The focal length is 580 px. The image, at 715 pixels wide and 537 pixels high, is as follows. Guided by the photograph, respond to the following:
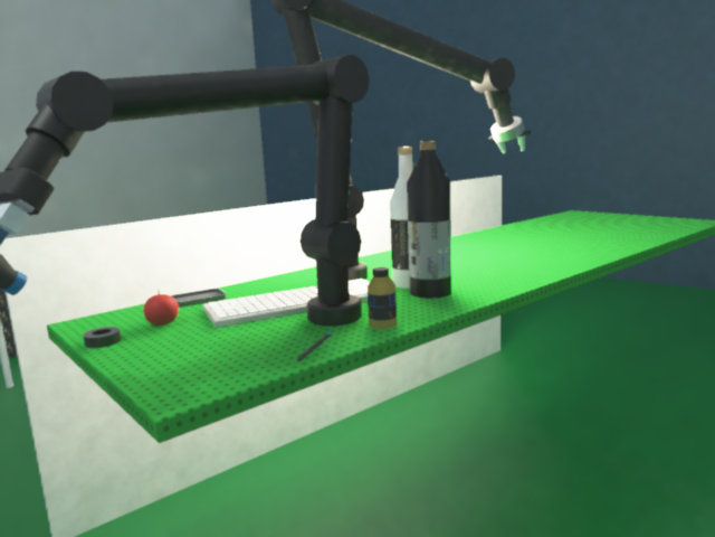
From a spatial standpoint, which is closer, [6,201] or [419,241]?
[6,201]

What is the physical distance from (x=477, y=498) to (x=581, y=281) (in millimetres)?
716

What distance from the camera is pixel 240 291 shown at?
1.300 m

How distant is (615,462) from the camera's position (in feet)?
5.824

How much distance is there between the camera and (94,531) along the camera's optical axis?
5.152ft

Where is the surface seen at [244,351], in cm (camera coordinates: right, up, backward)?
(-18.2, -13.3, -92.3)

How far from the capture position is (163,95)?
0.827 m

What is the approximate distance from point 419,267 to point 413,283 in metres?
0.039

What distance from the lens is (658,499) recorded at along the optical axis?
1591 millimetres

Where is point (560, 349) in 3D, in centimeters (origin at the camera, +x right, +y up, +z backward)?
(95.0, -37.9, -270.0)

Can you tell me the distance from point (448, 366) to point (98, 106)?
1.976 metres

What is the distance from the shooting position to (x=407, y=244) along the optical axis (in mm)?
1238

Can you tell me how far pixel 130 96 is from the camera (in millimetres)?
804

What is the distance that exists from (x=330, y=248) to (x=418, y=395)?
1.443 meters

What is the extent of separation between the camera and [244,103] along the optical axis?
35.48 inches

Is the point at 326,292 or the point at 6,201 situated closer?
the point at 6,201

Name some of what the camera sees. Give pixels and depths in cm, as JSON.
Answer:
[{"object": "bottle", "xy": [381, 299], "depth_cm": 98.9}, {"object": "keyboard", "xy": [270, 304], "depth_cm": 112.0}, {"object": "tray", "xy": [199, 297], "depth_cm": 125.7}]

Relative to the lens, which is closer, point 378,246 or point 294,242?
point 294,242
